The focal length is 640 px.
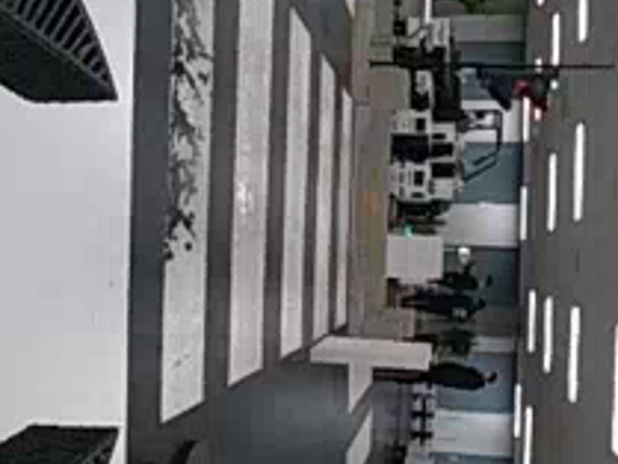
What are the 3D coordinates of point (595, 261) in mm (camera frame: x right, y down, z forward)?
(3281, 336, 7148)

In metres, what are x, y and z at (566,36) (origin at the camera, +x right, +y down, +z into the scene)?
(3.765, -2.855, 9.286)

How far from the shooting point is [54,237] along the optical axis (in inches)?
22.08

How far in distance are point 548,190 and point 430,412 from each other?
5.22 m

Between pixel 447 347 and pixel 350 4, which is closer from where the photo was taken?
pixel 350 4

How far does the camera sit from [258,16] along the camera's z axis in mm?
3524

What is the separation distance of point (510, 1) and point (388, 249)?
649.0 centimetres

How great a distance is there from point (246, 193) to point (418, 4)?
301.04 inches

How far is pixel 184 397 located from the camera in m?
2.66

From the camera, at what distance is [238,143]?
10.624 feet

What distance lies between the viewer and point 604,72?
7.05 m

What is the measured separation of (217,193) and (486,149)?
10.40 meters

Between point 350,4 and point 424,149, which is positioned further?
point 424,149

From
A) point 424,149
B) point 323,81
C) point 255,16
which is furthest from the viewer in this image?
point 424,149

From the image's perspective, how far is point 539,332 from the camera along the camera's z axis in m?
11.11

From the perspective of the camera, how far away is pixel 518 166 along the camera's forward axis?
12.33 meters

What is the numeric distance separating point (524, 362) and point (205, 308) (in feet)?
33.97

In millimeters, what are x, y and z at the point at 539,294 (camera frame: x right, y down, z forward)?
(4165, 1119, 11325)

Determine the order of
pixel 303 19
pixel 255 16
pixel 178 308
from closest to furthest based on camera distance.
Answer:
pixel 178 308, pixel 255 16, pixel 303 19

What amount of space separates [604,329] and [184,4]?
5.72 metres

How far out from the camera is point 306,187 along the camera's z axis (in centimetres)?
465.2

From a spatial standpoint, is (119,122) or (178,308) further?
(178,308)

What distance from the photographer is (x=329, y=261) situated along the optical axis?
5.53 m
